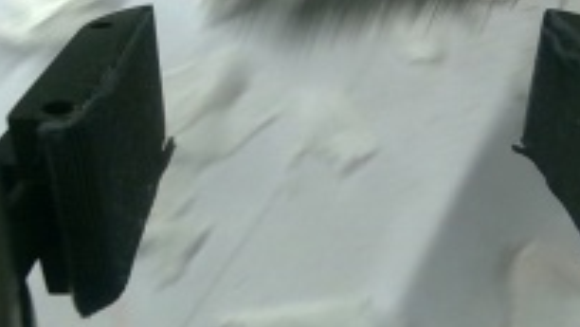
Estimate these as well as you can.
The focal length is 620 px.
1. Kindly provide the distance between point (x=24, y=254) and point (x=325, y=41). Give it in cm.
19.8 cm.
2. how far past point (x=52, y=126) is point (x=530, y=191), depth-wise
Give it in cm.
14.0 cm.
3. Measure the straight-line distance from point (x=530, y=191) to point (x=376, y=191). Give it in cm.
5.4 cm.
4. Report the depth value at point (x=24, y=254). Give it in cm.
8.2 cm.
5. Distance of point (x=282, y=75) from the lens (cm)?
25.7 cm.
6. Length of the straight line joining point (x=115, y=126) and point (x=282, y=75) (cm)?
17.2 cm.
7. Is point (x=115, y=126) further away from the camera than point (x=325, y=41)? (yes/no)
No.
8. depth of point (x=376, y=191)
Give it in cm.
22.8 cm.
